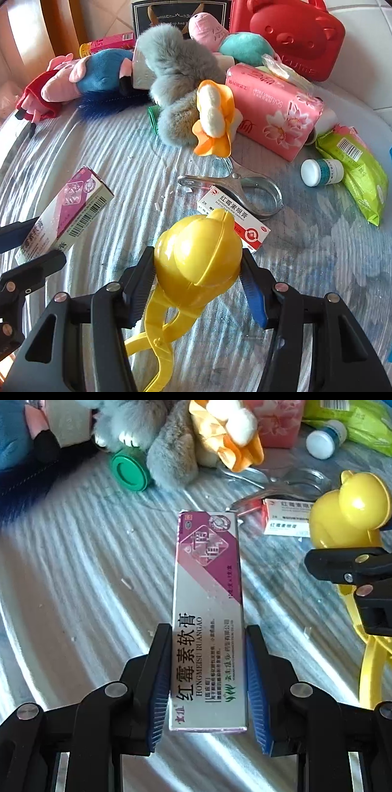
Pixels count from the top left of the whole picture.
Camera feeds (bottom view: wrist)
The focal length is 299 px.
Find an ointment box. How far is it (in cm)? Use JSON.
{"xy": [208, 627], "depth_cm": 11.5}
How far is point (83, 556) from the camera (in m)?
0.224
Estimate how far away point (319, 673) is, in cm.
17.7
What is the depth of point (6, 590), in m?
0.198
